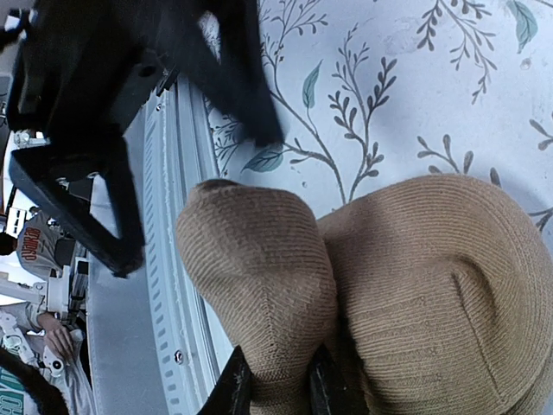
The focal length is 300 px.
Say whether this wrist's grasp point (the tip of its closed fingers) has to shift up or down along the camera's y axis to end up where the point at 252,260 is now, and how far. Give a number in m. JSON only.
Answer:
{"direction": "up", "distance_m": 0.038}

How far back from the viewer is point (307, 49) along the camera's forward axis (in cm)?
15.0

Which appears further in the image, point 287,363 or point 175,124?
point 175,124

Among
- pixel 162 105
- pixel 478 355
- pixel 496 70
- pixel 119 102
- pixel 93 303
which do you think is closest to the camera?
pixel 478 355

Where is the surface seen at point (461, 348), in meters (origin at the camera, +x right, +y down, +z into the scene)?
(0.044, 0.034, 0.056)

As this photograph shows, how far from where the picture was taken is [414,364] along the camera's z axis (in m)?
0.062

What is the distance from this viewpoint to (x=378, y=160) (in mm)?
105

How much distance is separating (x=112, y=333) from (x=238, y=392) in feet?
1.164

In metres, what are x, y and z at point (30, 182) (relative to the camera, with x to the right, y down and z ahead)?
(-0.102, -0.009, 0.092)

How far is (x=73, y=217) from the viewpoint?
0.322ft

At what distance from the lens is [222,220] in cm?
7.7

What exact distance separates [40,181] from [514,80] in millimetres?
179

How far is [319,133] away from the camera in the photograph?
0.131m

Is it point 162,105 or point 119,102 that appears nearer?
point 119,102

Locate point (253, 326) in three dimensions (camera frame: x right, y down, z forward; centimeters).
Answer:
(-0.7, 3.3, 7.5)

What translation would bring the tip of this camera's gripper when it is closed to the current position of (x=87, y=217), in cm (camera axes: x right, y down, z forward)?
(-7.9, -4.7, 0.9)

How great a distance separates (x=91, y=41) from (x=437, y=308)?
0.441 feet

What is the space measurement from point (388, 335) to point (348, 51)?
0.405 feet

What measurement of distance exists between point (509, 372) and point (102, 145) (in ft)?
0.575

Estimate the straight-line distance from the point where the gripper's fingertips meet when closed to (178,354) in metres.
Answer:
0.113

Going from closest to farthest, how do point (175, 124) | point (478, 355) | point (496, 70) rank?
point (478, 355), point (496, 70), point (175, 124)

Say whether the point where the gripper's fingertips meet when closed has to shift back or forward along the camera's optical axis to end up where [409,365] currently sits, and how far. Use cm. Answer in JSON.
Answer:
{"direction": "back", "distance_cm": 3.1}

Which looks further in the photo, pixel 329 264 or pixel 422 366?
pixel 329 264

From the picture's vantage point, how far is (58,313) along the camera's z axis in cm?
66.2

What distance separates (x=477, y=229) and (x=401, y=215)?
24mm

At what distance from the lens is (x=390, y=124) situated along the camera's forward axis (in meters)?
0.104

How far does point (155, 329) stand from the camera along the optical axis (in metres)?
0.215
